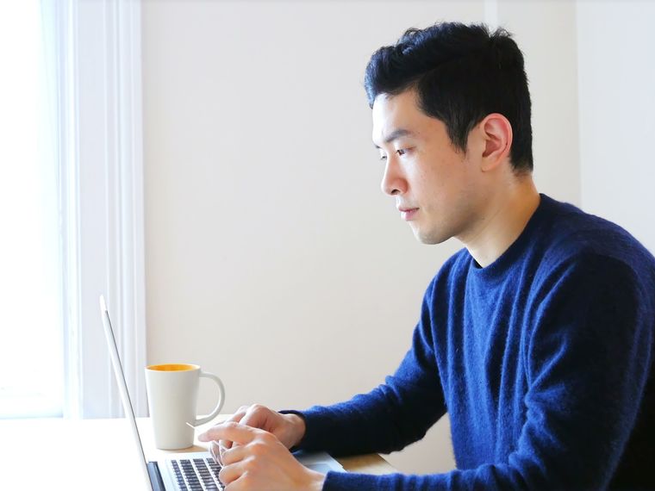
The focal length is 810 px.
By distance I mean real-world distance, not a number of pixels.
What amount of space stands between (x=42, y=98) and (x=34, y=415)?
31.7 inches

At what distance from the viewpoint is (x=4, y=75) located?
6.71 ft

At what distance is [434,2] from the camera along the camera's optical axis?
2.18 meters

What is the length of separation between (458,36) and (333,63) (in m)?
1.02

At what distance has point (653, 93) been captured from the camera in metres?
1.98

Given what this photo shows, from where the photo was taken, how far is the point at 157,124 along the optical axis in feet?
6.65

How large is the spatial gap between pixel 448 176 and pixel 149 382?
548mm

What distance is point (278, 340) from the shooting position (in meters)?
2.09

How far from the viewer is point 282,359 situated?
2.09m

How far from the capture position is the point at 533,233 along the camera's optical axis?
1.08m

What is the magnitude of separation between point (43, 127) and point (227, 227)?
518 millimetres

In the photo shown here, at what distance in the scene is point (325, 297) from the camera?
2114mm

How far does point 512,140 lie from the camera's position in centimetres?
114

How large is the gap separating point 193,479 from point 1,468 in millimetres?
304

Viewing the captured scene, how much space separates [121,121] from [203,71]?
0.81 feet

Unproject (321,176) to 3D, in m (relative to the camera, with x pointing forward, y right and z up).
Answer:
(2.12, -0.02, 0.18)

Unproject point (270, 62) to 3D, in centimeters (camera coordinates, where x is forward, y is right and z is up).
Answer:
(208, -15, 47)

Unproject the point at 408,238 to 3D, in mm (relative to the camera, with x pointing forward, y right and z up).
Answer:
(2159, 214, 19)
